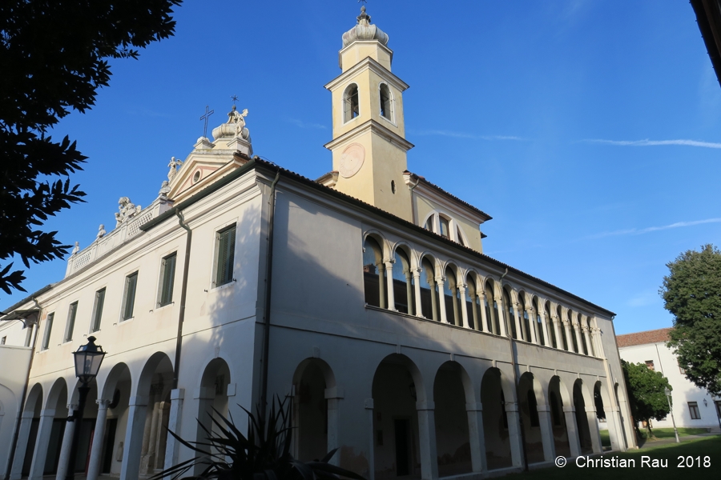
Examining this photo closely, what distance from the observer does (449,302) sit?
56.4 feet

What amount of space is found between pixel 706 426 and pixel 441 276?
4535cm

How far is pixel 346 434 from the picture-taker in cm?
1130

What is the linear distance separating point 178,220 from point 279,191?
3720 mm

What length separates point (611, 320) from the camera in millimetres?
28531

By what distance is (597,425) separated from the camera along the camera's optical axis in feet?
71.7

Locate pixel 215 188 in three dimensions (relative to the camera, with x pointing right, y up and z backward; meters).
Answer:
(-3.56, 1.27, -12.34)

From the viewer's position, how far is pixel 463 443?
19.0 m

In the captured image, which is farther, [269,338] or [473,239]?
[473,239]

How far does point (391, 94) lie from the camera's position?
69.2 ft

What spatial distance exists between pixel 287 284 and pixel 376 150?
944cm

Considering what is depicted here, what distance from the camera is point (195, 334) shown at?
11883mm

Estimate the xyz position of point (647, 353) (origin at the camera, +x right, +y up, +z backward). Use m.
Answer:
(29.93, -11.81, -52.50)

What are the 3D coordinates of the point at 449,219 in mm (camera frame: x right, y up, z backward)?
(4012, 917, -22625)

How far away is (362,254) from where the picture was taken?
13.4 metres

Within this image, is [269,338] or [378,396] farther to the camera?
[378,396]

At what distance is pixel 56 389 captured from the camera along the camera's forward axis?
1775 cm

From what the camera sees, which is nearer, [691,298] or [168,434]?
[168,434]

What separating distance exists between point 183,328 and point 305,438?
4678 mm

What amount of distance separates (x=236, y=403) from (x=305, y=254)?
379 centimetres

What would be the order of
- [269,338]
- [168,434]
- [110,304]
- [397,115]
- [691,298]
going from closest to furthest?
[269,338] → [168,434] → [110,304] → [397,115] → [691,298]

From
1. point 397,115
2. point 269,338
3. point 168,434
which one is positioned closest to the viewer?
point 269,338

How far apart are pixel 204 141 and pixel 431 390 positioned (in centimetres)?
1365
